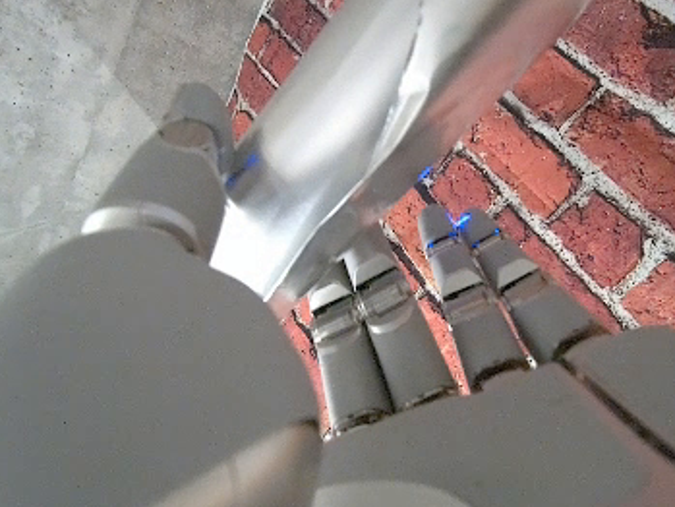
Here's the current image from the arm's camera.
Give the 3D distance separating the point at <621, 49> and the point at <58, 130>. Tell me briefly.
About 0.876 metres.
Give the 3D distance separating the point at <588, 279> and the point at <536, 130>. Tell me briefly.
About 0.164 metres.
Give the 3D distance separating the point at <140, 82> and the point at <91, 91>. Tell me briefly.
About 0.080 metres.
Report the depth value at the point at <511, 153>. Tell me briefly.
About 0.487 metres from the camera.
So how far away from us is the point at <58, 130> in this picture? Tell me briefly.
Estimated at 0.828 metres.
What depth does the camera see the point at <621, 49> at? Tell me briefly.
Roughly 0.426 metres.
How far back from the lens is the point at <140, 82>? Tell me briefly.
About 0.834 metres.
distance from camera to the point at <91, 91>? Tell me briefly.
It's about 0.809 metres away.
